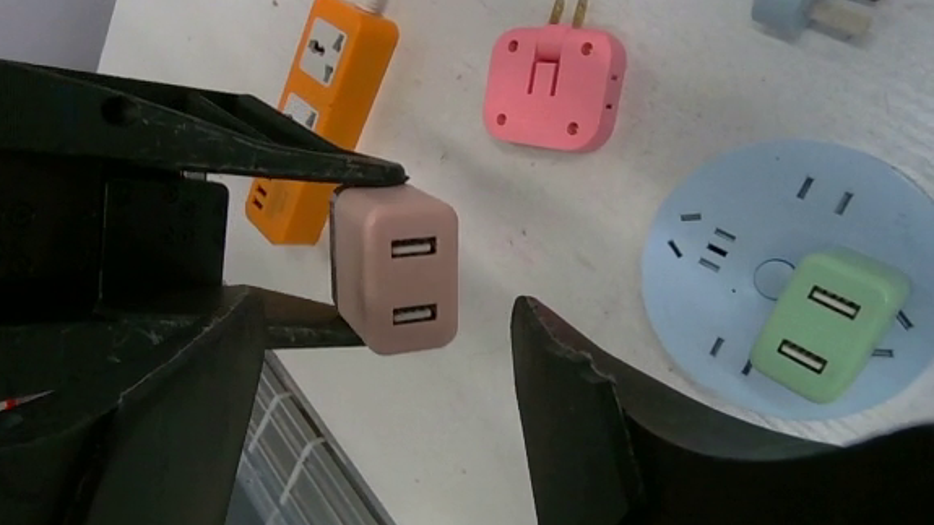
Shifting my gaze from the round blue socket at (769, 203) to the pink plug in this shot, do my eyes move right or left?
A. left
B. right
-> A
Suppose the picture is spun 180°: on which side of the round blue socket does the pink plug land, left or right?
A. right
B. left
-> A
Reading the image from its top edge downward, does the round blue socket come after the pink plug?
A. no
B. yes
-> B
